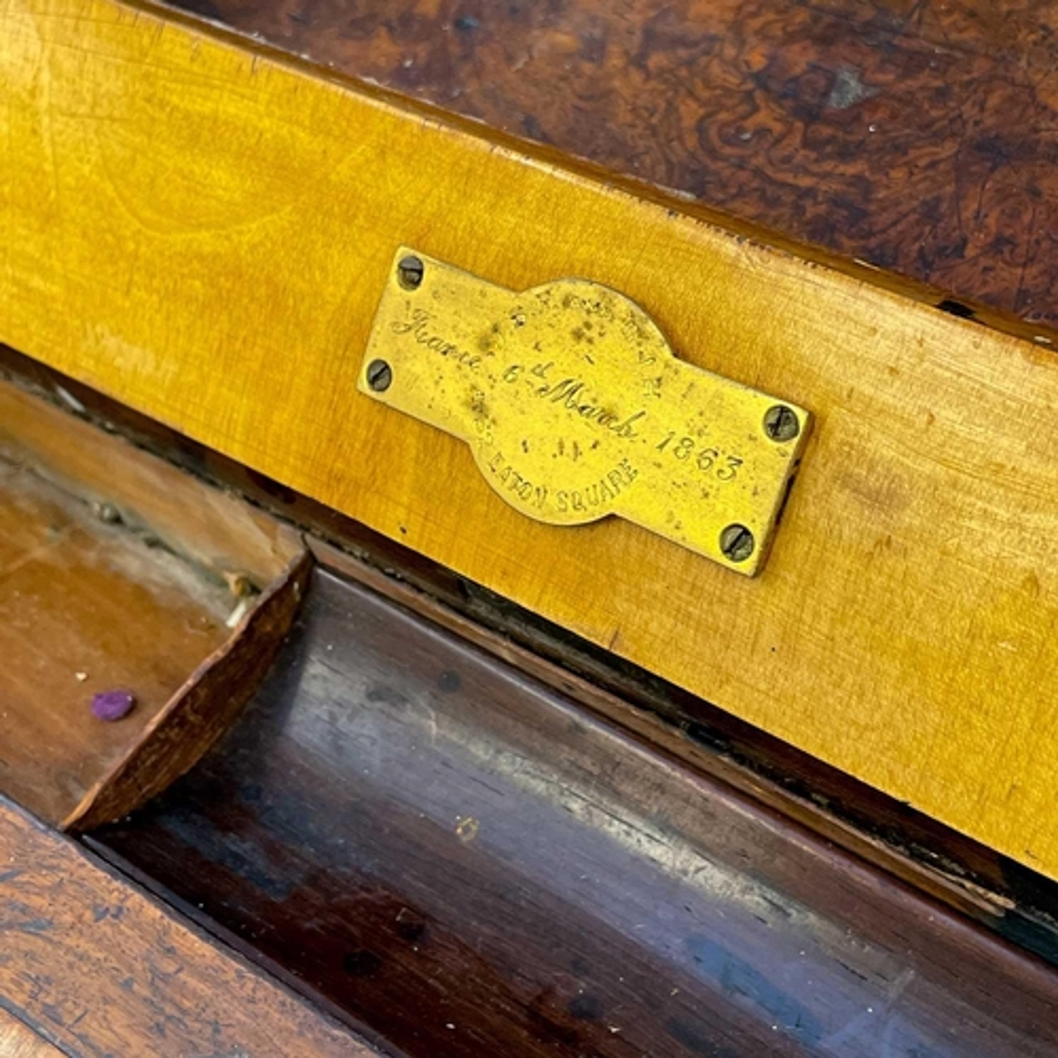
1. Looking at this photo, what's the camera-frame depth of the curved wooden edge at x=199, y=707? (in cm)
About 24.7 cm.
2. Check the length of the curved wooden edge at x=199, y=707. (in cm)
4.2 cm or so.
